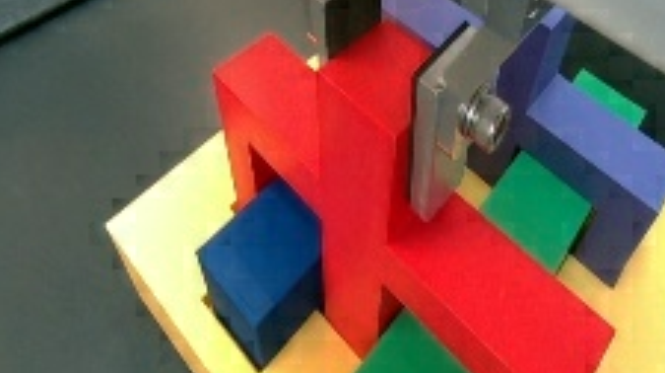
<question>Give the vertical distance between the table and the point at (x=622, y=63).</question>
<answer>Measured up from the table, the point at (x=622, y=63) is at 3.8 cm.</answer>
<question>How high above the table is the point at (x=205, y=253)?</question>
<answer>Measured up from the table, the point at (x=205, y=253) is at 8.1 cm.</answer>
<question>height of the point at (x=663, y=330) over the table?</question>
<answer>Measured up from the table, the point at (x=663, y=330) is at 5.4 cm.</answer>
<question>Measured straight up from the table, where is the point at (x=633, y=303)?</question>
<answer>Measured up from the table, the point at (x=633, y=303) is at 5.3 cm.</answer>
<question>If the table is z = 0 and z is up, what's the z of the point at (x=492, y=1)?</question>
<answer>Relative to the table, the height of the point at (x=492, y=1) is 17.4 cm.</answer>
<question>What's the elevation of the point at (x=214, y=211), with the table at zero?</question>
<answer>Measured up from the table, the point at (x=214, y=211) is at 5.3 cm.</answer>
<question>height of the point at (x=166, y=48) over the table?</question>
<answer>Relative to the table, the height of the point at (x=166, y=48) is 0.0 cm.</answer>
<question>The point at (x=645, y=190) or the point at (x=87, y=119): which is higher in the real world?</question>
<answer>Of the point at (x=645, y=190) and the point at (x=87, y=119), the point at (x=645, y=190) is higher.</answer>
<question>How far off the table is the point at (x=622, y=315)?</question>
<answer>Measured up from the table, the point at (x=622, y=315) is at 5.3 cm.</answer>
